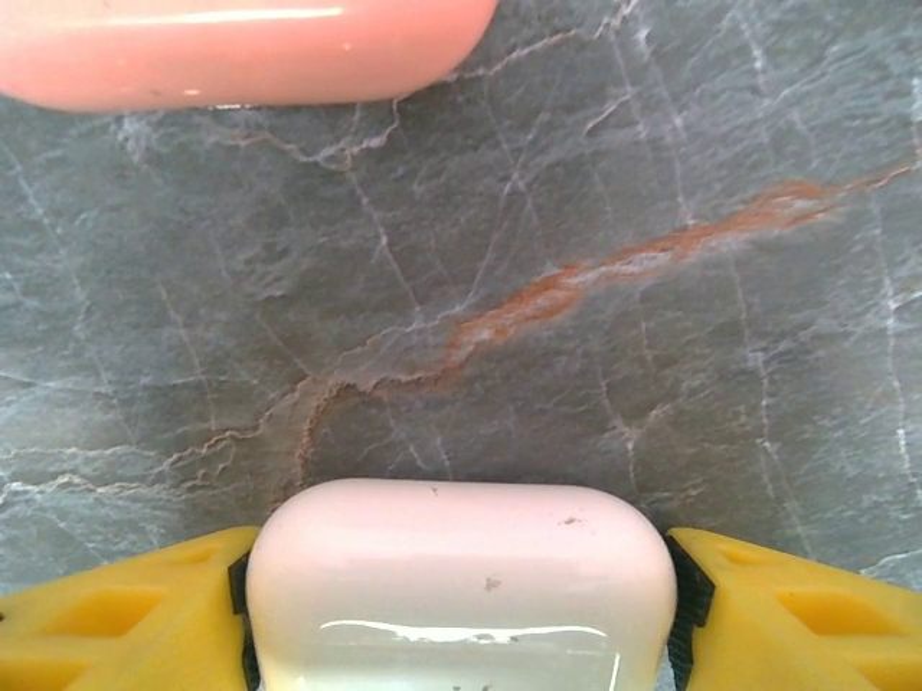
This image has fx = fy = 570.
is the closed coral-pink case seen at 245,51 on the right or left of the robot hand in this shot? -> Left
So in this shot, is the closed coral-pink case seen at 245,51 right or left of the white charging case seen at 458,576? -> Left
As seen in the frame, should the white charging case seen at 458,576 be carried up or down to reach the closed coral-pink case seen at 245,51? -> Up
